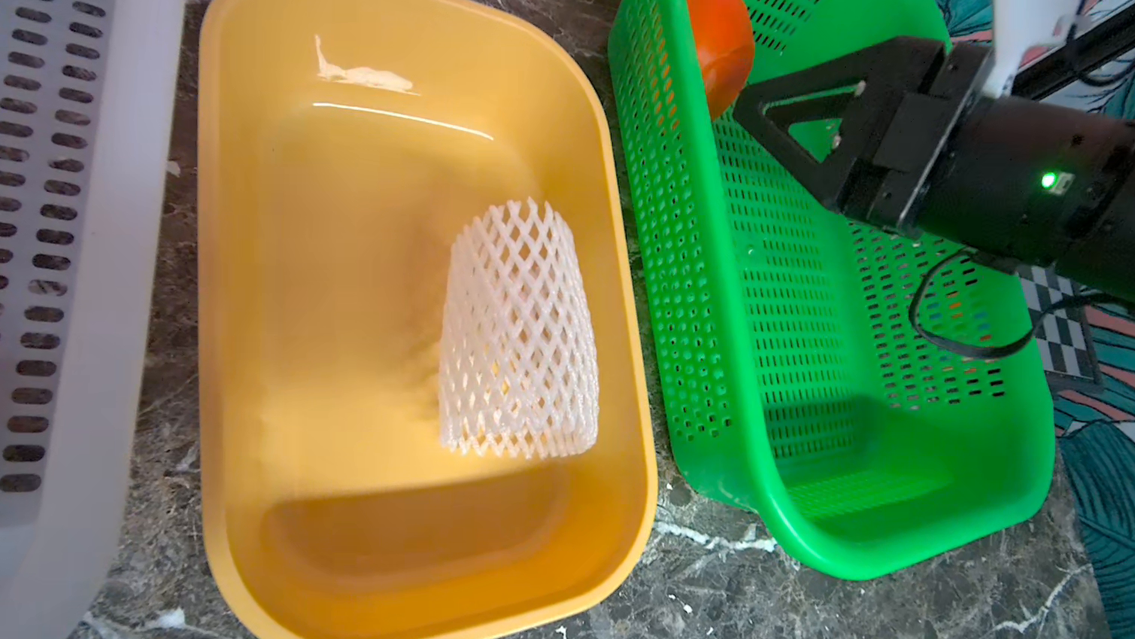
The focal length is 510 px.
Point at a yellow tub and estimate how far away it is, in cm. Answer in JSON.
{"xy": [395, 108], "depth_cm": 25.8}
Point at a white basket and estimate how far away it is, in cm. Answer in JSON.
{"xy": [13, 61], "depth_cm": 20.2}
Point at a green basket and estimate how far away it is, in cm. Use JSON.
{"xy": [886, 447], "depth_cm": 37.4}
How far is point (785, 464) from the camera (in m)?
0.342
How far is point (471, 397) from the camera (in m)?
0.212
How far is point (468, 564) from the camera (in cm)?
23.5
